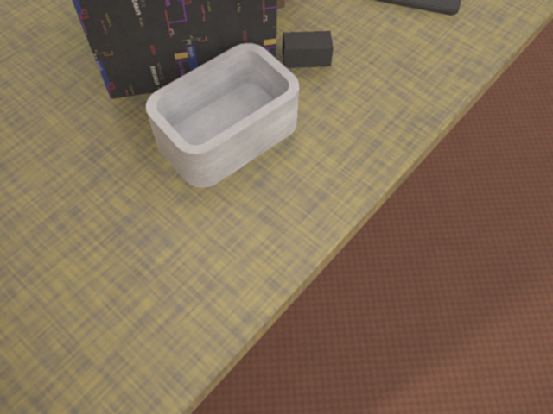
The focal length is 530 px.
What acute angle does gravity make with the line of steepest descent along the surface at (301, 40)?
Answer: ~90 degrees
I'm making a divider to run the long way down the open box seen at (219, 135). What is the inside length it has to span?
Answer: ~113 mm
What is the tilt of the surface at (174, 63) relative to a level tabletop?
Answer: ~90 degrees
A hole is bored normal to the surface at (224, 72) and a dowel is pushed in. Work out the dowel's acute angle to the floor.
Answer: ~0 degrees
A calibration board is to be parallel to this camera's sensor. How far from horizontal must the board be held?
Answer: ~30 degrees
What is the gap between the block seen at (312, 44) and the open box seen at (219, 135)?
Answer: ~33 mm
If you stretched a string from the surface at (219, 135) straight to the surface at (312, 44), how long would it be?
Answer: ~164 mm
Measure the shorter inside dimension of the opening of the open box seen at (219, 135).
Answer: ~66 mm
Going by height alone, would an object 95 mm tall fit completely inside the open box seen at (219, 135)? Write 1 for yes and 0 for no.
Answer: 0
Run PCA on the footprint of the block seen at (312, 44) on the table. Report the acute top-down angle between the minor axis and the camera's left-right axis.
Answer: ~86 degrees
